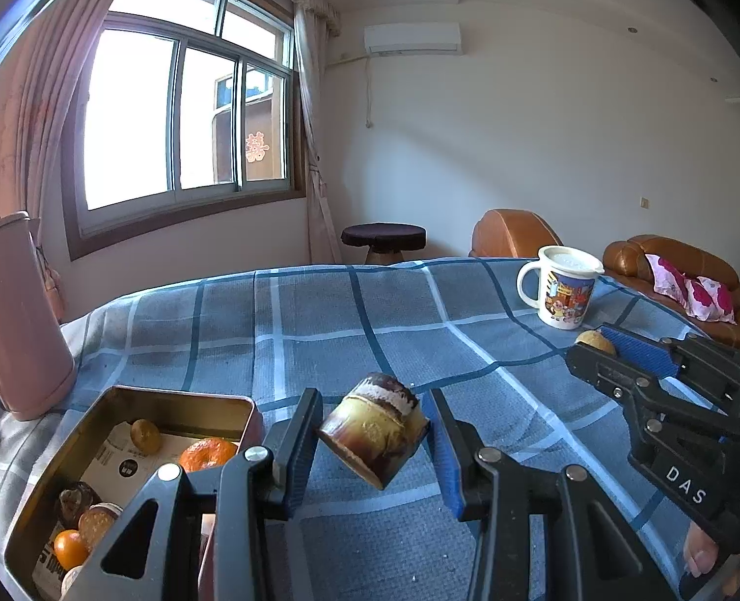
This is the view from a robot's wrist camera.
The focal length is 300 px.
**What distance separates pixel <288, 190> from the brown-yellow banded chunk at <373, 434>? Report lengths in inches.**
89.1 in.

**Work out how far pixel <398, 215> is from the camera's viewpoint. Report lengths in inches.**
97.8 in.

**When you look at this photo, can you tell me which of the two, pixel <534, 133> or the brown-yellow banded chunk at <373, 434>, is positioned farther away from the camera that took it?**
Pixel <534, 133>.

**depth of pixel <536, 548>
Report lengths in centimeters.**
10.9 cm.

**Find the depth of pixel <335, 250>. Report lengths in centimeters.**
250.0 cm.

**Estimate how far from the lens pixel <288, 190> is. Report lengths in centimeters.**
209.2 cm.

